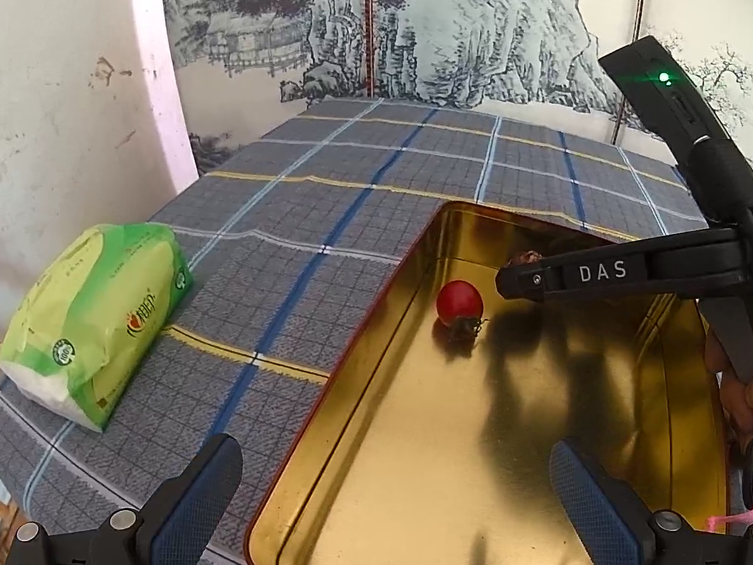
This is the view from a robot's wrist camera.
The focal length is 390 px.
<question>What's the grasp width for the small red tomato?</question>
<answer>2.7 cm</answer>
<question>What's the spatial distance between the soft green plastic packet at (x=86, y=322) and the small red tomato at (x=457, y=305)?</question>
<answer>21.2 cm</answer>
